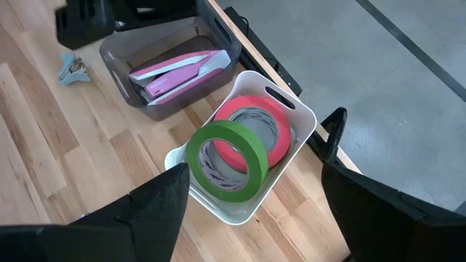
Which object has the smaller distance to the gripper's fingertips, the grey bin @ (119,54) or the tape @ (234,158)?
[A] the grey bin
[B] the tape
[B] the tape
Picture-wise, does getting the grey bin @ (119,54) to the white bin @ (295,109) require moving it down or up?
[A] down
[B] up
[A] down
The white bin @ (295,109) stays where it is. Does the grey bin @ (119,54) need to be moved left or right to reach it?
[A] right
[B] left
[A] right
